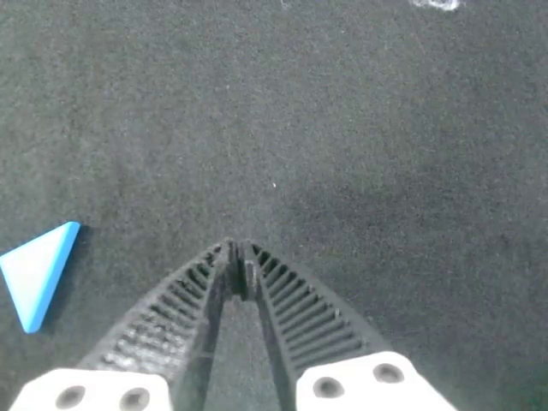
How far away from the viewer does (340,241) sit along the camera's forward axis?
0.529 ft

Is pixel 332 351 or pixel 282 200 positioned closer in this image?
pixel 332 351

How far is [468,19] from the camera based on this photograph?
0.170 metres

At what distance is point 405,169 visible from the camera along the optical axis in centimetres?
16.3

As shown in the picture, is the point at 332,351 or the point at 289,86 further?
the point at 289,86

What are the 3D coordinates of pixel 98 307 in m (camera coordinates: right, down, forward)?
(-0.072, 0.046, 0.164)

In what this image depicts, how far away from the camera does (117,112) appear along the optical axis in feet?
0.575

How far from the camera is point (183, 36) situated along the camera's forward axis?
178mm

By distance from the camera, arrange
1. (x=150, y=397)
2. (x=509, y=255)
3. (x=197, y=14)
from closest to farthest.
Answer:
(x=150, y=397), (x=509, y=255), (x=197, y=14)

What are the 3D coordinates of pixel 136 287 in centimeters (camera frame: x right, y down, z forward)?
(-5.6, 3.7, 16.4)

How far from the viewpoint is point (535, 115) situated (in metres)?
0.163

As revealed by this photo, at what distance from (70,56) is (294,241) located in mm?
133

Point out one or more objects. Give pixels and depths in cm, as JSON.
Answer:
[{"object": "light blue triangle", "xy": [38, 275], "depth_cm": 15.9}]

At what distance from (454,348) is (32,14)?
23.8cm

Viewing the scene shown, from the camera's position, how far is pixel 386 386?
7.1cm

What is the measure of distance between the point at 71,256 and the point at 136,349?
0.104 metres

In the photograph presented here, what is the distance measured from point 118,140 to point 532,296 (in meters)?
0.184

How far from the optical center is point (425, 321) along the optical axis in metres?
0.155
